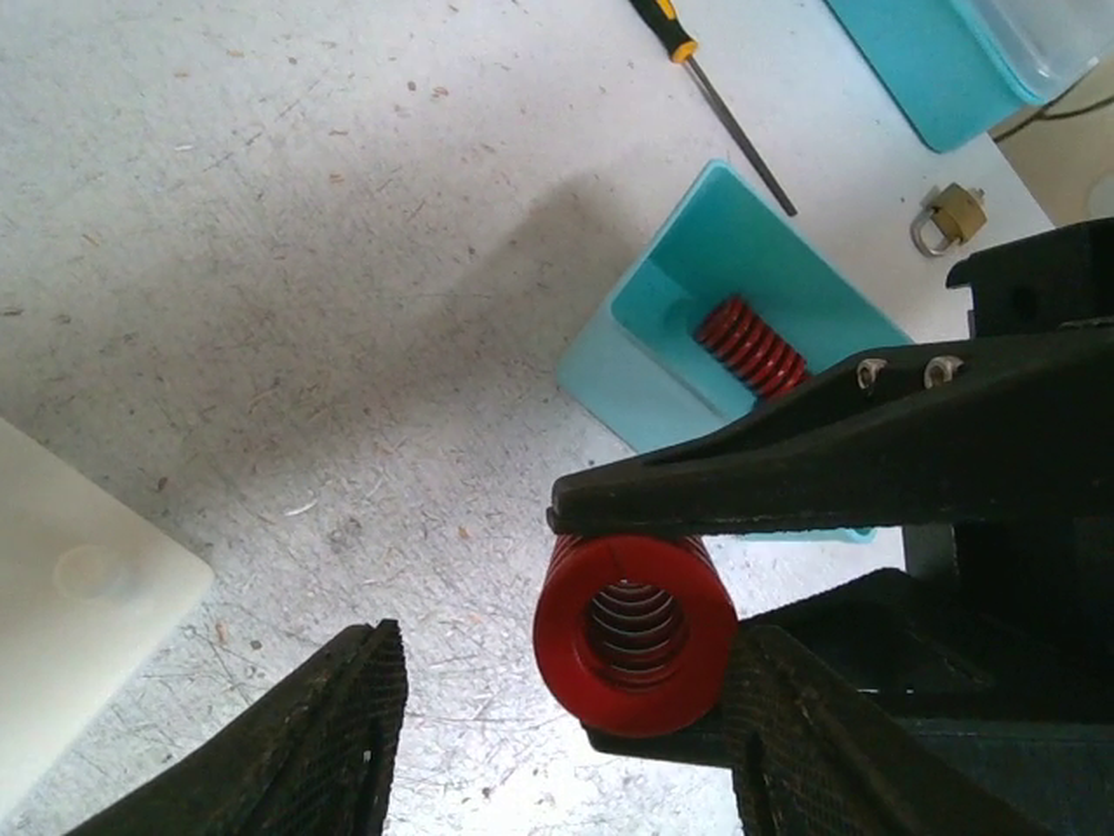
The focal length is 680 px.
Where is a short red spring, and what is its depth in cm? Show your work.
Position in the image: (737, 338)
Endpoints: (733, 372), (771, 332)
Span in the image = √((771 − 733)² + (372 − 332)²) = 55 px
True span ≈ 2.7 cm
Depth = focal length × true span ÷ span in the image = 680 × 2.7 ÷ 55 = 33.4 cm
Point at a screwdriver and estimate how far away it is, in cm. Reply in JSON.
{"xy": [679, 42], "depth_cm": 39.7}
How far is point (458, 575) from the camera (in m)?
0.272
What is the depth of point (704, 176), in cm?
28.8
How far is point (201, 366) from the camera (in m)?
0.255
